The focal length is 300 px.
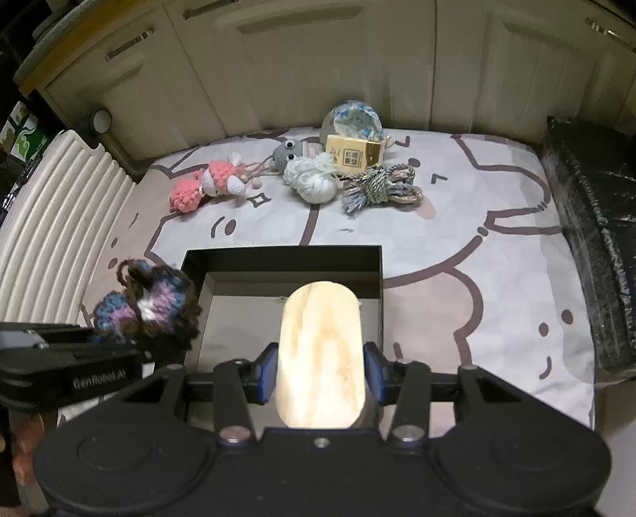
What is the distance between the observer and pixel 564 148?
27.3cm

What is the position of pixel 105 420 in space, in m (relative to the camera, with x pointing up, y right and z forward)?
(-0.034, -0.052, 0.049)

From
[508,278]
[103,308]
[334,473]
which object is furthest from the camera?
[508,278]

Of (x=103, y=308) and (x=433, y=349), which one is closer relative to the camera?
(x=103, y=308)

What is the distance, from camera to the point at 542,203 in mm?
321

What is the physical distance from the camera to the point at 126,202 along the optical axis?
0.478 m

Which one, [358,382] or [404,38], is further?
[404,38]

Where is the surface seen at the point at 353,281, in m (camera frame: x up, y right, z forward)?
(-0.006, 0.029, 0.298)

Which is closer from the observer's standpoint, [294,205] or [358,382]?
[358,382]

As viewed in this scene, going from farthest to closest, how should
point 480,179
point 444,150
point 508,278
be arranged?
point 444,150 → point 480,179 → point 508,278

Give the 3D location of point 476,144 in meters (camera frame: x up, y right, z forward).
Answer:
(0.198, 0.229, 0.375)

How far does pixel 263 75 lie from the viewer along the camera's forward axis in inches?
13.85

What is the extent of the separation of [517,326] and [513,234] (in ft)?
0.389

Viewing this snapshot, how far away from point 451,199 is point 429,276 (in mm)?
117

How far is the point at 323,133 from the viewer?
1.294 ft

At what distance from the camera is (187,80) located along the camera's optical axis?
0.354 metres

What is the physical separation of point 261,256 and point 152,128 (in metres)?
0.403

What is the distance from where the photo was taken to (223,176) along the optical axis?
0.373m

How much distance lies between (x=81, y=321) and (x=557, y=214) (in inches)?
29.45

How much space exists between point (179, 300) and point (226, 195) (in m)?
0.281

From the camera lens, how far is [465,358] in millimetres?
254

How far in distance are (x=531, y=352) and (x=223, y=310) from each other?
1.096 feet

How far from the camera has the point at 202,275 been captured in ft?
1.004
